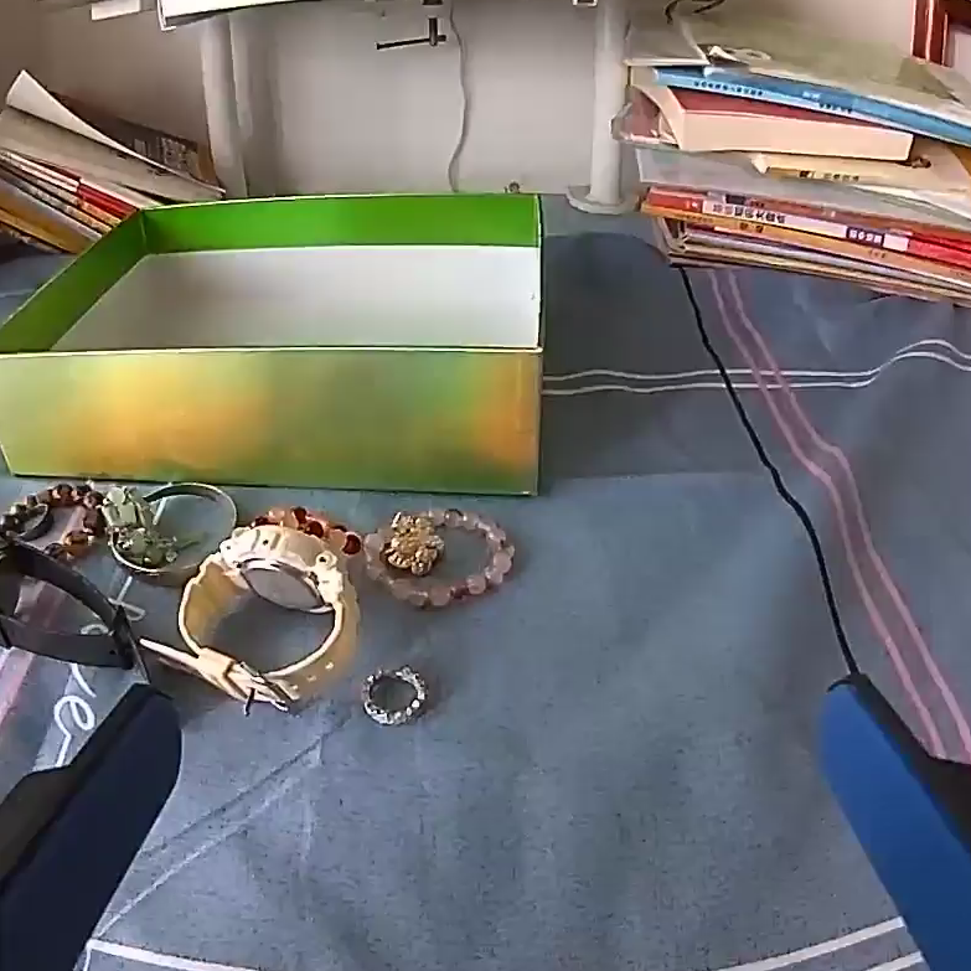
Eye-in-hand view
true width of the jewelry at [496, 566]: 5.9cm.
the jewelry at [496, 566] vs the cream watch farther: The jewelry.
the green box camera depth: 47.1cm.
